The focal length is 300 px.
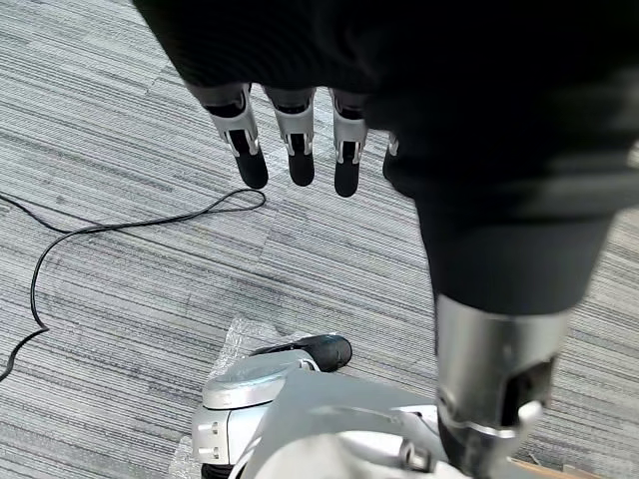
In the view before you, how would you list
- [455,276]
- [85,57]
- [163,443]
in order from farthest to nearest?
[85,57] > [163,443] > [455,276]

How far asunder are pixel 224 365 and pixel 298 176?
1.591ft

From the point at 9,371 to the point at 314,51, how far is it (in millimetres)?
761

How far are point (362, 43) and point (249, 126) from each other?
10.1 centimetres

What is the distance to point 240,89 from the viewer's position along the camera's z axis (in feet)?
0.434

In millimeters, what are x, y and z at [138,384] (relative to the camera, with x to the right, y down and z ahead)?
(-344, 246, 549)

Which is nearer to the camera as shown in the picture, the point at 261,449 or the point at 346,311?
the point at 261,449

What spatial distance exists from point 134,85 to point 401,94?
0.876m

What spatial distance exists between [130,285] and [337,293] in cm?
41.0

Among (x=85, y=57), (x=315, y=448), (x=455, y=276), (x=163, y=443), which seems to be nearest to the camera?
(x=455, y=276)

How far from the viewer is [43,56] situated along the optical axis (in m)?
0.699

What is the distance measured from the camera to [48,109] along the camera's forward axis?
0.664m

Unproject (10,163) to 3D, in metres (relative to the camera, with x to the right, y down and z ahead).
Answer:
(-0.660, -0.178, 0.621)

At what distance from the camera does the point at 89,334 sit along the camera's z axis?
0.559 m

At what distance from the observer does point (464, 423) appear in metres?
0.099

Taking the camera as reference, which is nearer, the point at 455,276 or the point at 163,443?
the point at 455,276

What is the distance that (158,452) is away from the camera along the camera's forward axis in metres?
0.523

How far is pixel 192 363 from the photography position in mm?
569

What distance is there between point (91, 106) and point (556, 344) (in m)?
0.911

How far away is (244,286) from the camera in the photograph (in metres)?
0.618

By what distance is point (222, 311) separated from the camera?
23.62 inches

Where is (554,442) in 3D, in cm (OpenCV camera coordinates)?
(46.1, 39.4, 61.2)

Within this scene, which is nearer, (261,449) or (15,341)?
(261,449)
